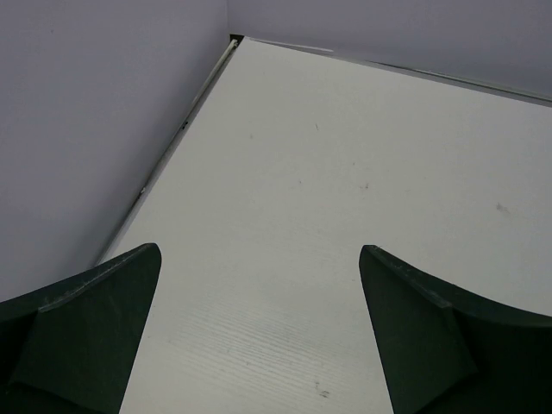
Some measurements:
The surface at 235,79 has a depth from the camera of 590 mm.
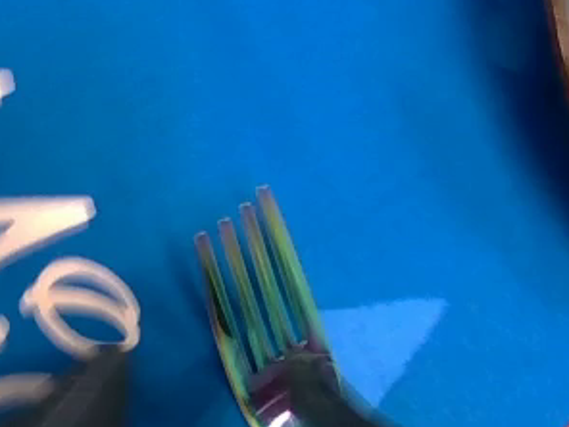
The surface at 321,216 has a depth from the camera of 161 mm.
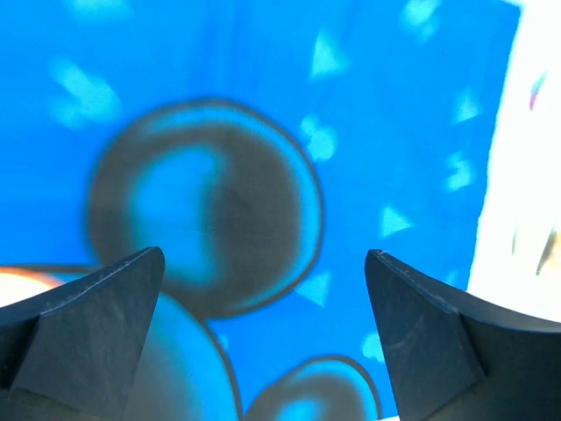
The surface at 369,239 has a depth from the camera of 289 mm.
